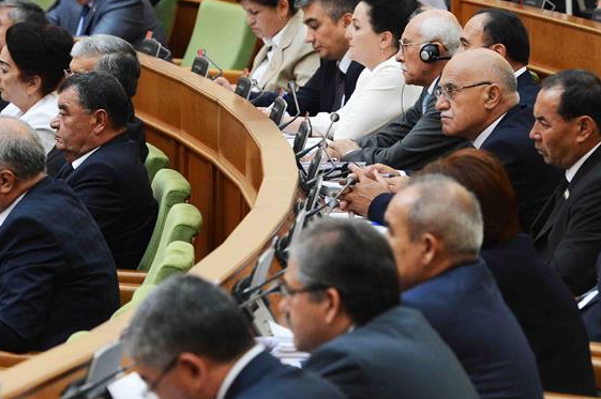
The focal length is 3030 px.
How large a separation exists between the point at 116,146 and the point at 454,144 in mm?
912

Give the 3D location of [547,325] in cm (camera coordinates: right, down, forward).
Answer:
(44, 23, 540)

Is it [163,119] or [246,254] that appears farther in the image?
[163,119]

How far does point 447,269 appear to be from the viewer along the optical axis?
15.6 feet

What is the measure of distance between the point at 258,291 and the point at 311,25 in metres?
4.86

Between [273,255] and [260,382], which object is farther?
[273,255]

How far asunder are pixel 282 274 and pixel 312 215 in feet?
4.15

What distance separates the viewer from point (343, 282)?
416 centimetres

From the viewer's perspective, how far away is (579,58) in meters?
10.0

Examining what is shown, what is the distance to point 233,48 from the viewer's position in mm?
12368

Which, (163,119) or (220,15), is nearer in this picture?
(163,119)

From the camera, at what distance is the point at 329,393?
3.75 metres

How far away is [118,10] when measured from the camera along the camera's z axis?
11.7 m

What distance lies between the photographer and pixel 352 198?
282 inches

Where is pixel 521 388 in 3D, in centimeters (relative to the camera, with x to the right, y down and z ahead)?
(34, 29, 469)

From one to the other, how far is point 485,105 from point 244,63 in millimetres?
4712

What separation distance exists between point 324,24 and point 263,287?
475cm

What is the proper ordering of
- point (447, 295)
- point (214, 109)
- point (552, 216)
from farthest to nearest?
1. point (214, 109)
2. point (552, 216)
3. point (447, 295)

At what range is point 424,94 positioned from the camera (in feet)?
28.9

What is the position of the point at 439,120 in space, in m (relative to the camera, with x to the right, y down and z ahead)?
(0.38, -0.22, 8.26)

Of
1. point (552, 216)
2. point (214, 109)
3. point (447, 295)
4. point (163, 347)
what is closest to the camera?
point (163, 347)

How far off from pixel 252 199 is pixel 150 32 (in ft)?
11.7

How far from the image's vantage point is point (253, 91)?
33.1ft
